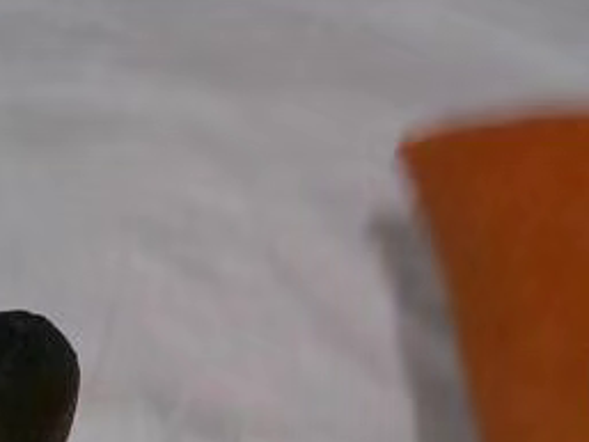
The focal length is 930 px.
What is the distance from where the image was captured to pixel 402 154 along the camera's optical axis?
0.524m

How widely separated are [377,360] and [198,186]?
7.20 inches

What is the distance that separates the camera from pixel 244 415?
439 mm

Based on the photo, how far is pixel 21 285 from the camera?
1.703ft

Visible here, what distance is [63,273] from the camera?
52.5cm

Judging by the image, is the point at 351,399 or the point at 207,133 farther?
the point at 207,133

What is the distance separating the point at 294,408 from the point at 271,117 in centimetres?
26.4

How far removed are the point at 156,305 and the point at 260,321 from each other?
5.8 cm

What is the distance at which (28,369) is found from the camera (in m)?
0.089

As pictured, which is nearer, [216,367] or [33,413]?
[33,413]

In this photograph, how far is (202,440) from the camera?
1.407 ft

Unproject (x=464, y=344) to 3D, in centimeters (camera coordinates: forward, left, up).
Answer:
(40.2, -7.4, -5.4)

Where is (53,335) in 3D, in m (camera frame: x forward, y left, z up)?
(0.099, 0.026, -0.012)

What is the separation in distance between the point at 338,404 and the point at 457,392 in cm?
5.8

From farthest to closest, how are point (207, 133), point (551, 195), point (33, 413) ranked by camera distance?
point (207, 133) > point (551, 195) > point (33, 413)

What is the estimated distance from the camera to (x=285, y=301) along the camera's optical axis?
0.502m

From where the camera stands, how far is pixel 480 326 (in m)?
0.394

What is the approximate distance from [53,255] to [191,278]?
8.5cm

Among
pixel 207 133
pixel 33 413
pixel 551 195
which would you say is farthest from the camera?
pixel 207 133

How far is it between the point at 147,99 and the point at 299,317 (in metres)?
0.256

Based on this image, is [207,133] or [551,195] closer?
[551,195]

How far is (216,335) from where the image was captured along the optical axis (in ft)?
1.586

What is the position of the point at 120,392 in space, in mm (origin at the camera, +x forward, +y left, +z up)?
(454, 86, -85)
